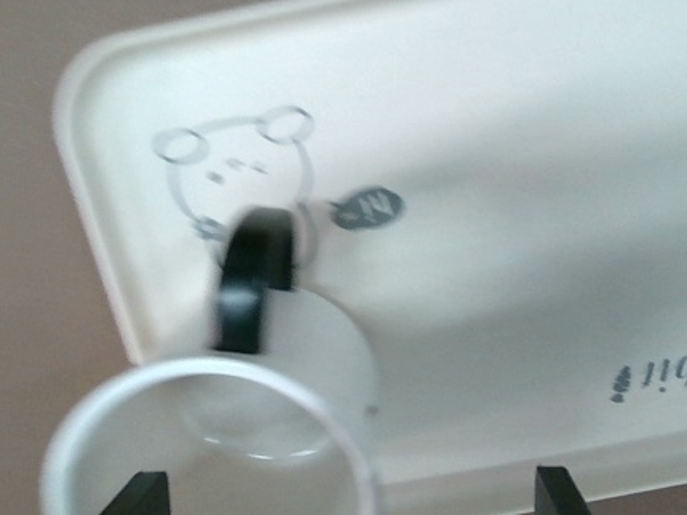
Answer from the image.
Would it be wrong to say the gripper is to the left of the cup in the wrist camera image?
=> yes
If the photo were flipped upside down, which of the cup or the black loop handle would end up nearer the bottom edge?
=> the black loop handle
